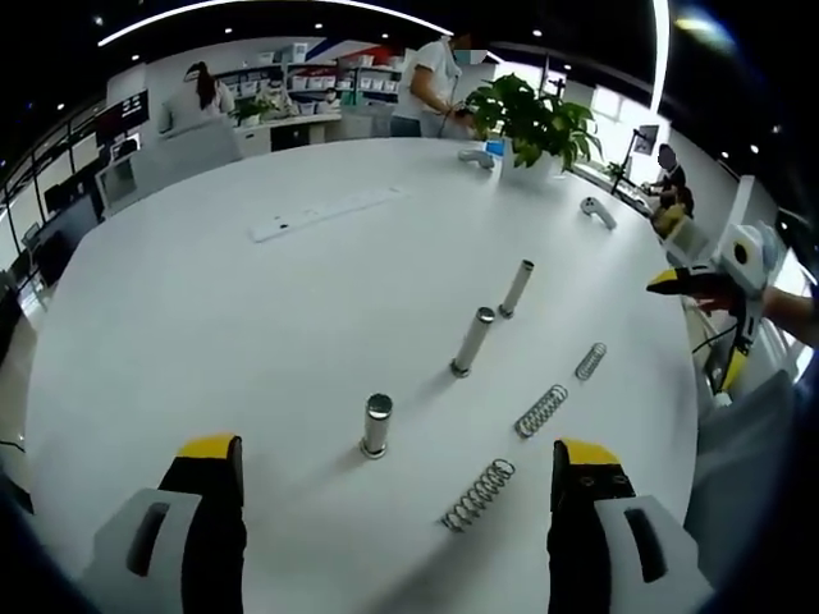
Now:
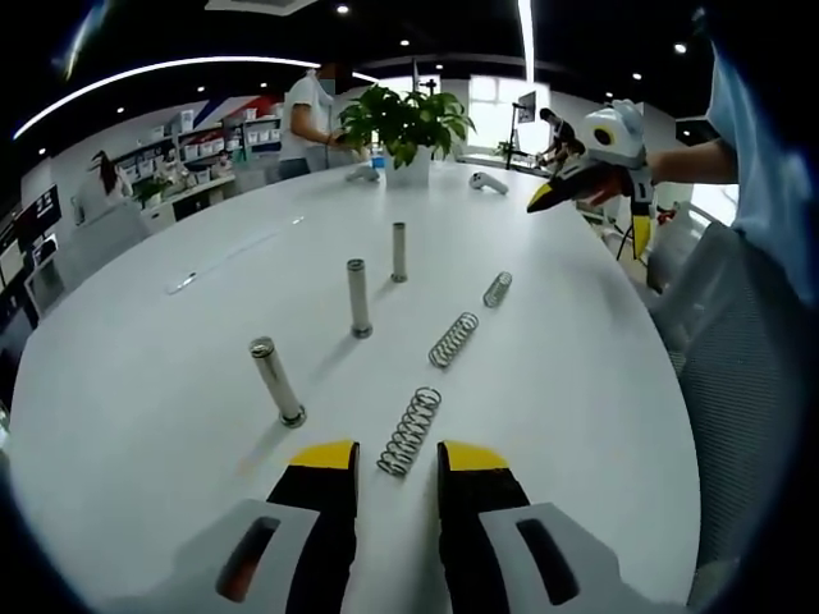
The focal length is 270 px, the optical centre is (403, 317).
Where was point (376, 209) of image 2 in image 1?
[486, 204]
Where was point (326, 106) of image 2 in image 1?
[452, 77]
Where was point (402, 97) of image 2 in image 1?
[537, 95]
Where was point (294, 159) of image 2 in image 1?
[408, 118]
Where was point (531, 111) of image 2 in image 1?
[650, 144]
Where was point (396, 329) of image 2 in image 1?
[492, 377]
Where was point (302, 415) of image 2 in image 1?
[384, 450]
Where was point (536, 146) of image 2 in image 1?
[645, 178]
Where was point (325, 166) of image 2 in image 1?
[437, 135]
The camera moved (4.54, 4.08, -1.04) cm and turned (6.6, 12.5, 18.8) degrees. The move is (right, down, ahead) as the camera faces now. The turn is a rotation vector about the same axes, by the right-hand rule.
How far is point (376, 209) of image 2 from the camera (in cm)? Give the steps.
Match in image 1: (486, 204)
Lens distortion: too large to triangulate
Estimated depth ~ 50.5 cm
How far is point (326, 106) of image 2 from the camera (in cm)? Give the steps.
Match in image 1: (452, 77)
Lens distortion: too large to triangulate
Estimated depth ~ 111.6 cm
